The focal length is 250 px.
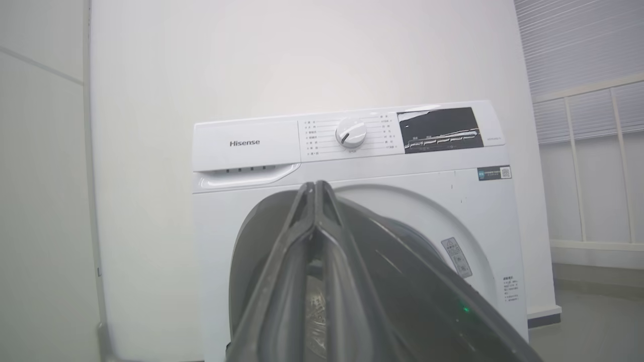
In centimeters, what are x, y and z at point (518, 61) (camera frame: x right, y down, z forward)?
(90.1, -51.3, 108.1)

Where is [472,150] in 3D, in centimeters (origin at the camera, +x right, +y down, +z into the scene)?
(29.0, -4.5, 46.5)

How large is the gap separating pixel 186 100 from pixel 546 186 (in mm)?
1988

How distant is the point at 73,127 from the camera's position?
34.94 inches

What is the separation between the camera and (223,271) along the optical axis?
431 mm

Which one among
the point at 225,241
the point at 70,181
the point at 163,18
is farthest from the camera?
the point at 163,18

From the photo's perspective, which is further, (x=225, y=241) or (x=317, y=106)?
(x=317, y=106)

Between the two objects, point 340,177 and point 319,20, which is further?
point 319,20

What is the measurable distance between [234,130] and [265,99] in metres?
0.619

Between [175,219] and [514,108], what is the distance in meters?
1.535

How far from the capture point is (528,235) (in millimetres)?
1048

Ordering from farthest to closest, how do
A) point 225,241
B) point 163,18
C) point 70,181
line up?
point 163,18 > point 70,181 > point 225,241

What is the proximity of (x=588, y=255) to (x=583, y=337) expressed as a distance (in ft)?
2.147

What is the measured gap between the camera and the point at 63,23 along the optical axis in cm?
84.3

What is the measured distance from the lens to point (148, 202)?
3.257 feet

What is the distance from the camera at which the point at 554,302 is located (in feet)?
3.408

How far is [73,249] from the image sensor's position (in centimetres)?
86.3

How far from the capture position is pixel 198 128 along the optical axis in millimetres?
453

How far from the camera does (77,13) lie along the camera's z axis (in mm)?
919

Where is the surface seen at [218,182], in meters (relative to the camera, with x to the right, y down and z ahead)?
(-0.183, 0.015, 0.446)

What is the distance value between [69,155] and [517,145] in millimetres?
1803

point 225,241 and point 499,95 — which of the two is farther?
point 499,95

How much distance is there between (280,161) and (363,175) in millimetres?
154
